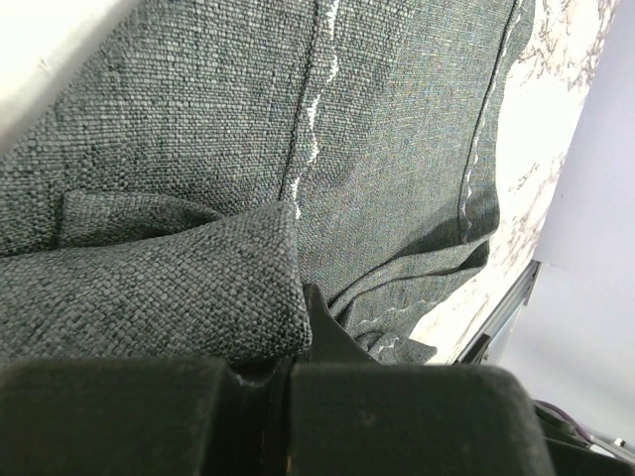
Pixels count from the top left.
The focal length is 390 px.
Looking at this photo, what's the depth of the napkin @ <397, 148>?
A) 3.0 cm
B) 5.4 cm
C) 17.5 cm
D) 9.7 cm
C) 17.5 cm
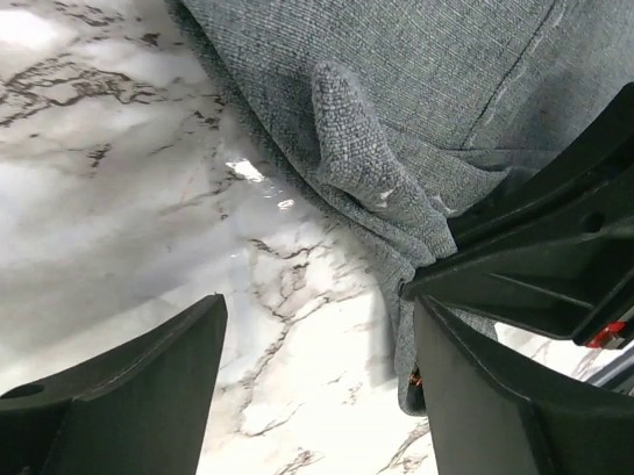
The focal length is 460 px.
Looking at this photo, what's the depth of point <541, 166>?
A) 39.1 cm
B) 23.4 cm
B) 23.4 cm
